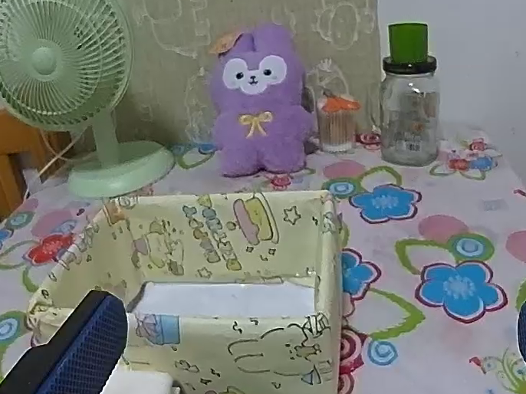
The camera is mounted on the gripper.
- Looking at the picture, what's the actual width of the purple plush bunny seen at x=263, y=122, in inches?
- 5.0 in
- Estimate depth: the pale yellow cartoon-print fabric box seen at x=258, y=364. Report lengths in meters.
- 0.250 m
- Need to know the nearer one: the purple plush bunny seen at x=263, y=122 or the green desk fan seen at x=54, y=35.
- the green desk fan
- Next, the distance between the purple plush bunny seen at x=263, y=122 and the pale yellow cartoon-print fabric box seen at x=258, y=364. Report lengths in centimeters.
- 41.6 cm
